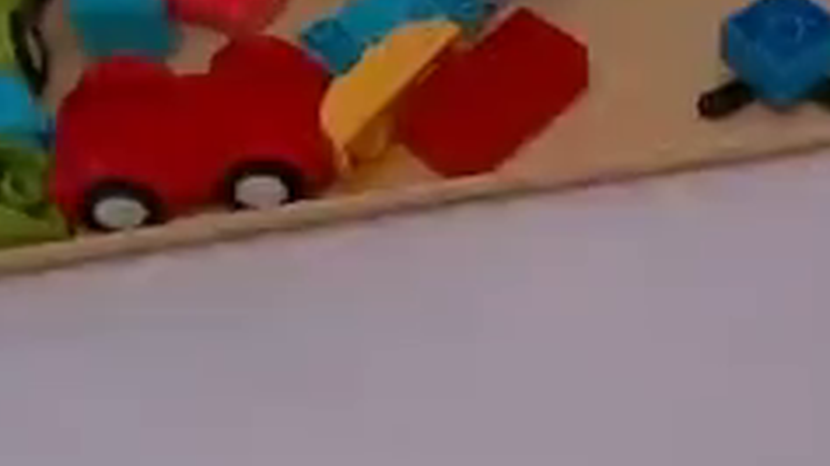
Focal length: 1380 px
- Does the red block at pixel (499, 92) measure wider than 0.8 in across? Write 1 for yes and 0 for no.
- 1
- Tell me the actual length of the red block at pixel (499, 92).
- about 2.6 in
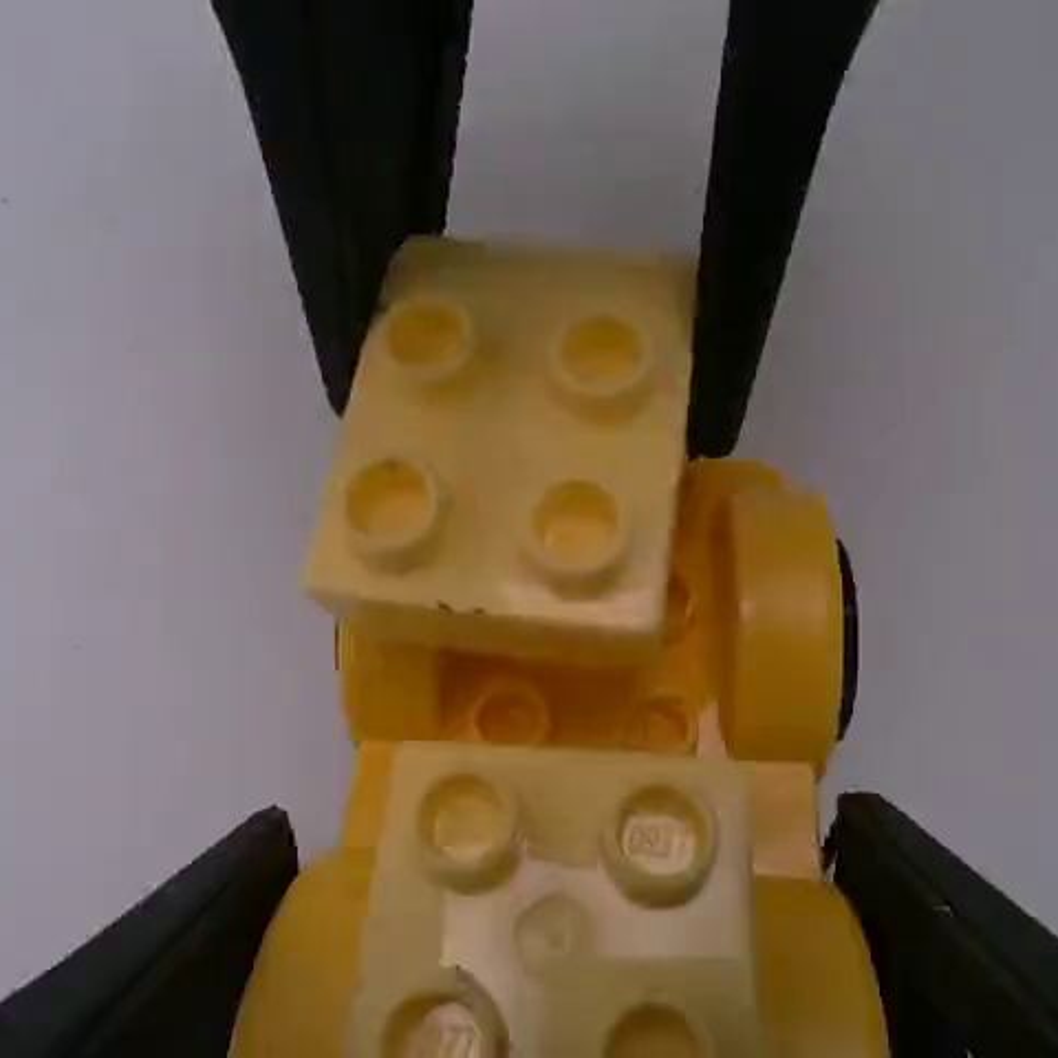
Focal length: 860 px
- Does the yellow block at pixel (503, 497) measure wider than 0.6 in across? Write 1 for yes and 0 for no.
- 1
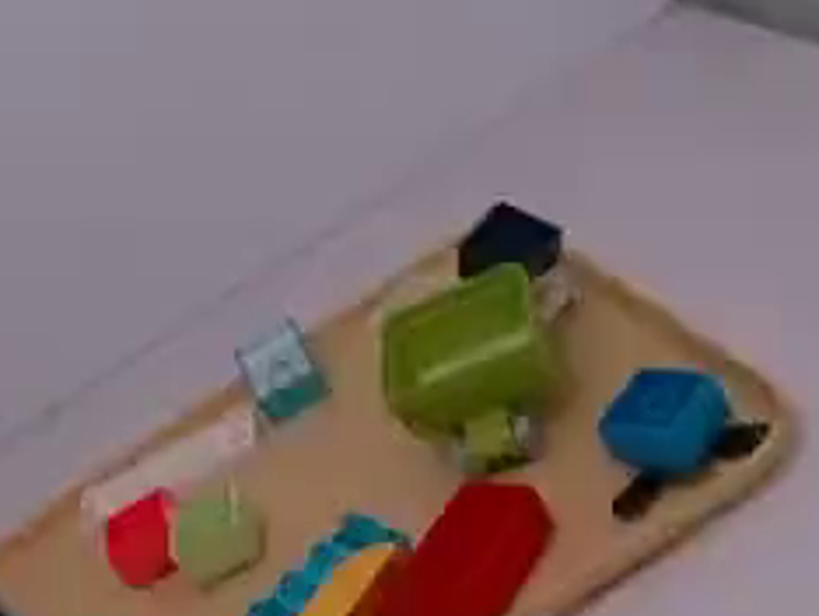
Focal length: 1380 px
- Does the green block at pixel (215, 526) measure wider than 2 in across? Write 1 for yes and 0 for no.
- 0
